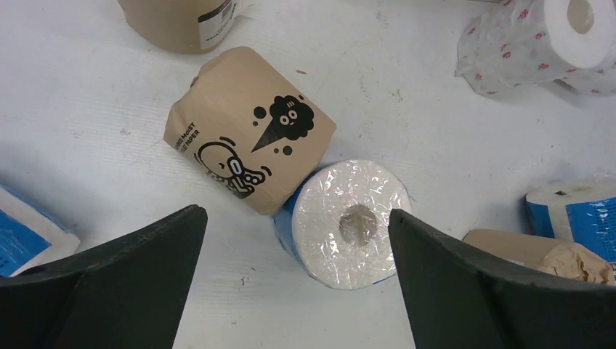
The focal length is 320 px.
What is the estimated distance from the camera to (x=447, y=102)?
41.4 centimetres

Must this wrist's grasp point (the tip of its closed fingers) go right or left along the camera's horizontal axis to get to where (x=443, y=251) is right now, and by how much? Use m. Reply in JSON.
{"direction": "right", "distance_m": 0.045}

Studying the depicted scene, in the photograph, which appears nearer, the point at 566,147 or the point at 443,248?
the point at 443,248

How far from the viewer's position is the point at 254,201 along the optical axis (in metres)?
0.266

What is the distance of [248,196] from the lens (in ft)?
0.867

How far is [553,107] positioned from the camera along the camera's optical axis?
1.535ft

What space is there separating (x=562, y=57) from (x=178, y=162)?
40.6 cm

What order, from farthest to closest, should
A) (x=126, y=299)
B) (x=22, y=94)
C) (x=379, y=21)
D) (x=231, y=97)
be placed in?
(x=379, y=21)
(x=22, y=94)
(x=231, y=97)
(x=126, y=299)

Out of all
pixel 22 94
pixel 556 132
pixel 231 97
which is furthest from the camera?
pixel 556 132

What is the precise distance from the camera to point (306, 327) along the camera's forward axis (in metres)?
0.353

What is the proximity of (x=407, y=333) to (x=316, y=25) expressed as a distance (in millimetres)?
389

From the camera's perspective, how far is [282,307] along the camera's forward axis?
0.346 meters

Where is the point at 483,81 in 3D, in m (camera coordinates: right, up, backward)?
(0.230, 0.126, -0.404)

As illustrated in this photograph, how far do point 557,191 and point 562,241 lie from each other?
115 millimetres

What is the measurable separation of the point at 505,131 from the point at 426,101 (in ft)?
0.447

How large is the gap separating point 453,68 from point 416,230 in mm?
380

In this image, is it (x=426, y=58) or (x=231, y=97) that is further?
(x=426, y=58)

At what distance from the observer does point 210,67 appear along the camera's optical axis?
0.239 metres

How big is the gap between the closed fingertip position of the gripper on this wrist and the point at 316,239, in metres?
0.107

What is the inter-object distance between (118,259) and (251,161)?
16.6 centimetres

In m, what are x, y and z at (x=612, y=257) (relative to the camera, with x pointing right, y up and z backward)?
(0.350, -0.091, -0.356)

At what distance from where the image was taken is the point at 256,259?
0.339 m

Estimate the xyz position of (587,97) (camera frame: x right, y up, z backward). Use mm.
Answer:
(442, 128, -489)

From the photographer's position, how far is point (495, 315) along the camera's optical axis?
65 mm

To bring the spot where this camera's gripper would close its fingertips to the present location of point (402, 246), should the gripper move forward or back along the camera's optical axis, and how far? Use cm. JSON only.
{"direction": "back", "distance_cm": 2.2}

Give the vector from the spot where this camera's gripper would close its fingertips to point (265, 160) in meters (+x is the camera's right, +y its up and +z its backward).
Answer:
(-0.027, 0.031, -0.097)
